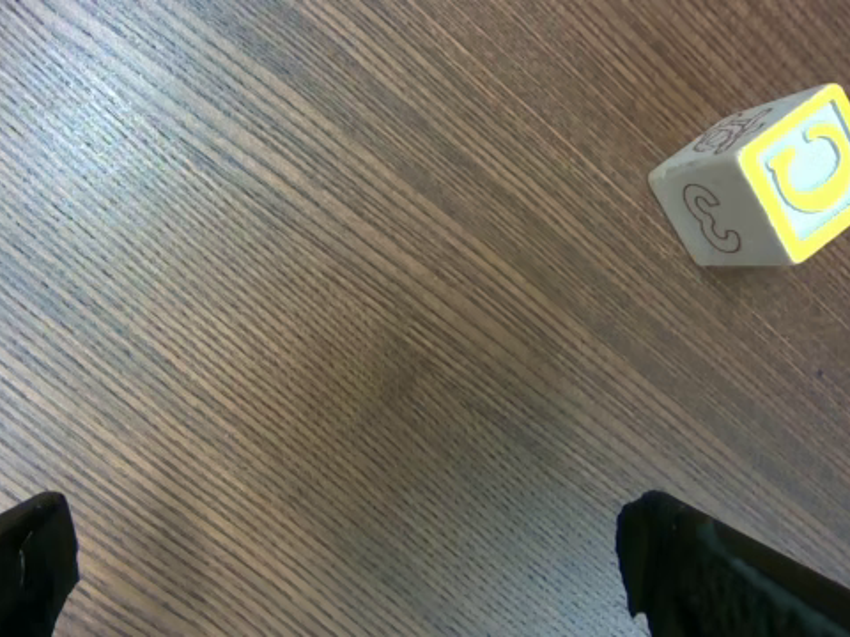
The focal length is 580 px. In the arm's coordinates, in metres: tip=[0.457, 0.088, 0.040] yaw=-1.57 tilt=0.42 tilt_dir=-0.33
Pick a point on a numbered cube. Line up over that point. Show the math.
Numbered cube: pixel (774, 179)
Going straight down, the gripper lands at: (324, 438)
Offset right in the image ~ 0.097 m
Offset up in the image ~ 0.064 m
Image right, in the arm's axes = (cos(yaw), sin(yaw)) = (cos(-1.57), sin(-1.57)) = (0.001, -1.000)
Image up, in the arm's axes = (-sin(yaw), cos(yaw)) = (1.000, 0.001)
Move = offset right * image right + offset up * image up = 0.097 * (0.001, -1.000) + 0.064 * (1.000, 0.001) = (0.064, -0.097) m
Target = tip + move = (0.457, 0.088) + (0.064, -0.097) = (0.521, -0.009) m
Length of the move = sqrt(0.064**2 + (-0.097)**2) = 0.116 m
Lined up already (within 0.02 m)? 0.116 >= 0.02, so no
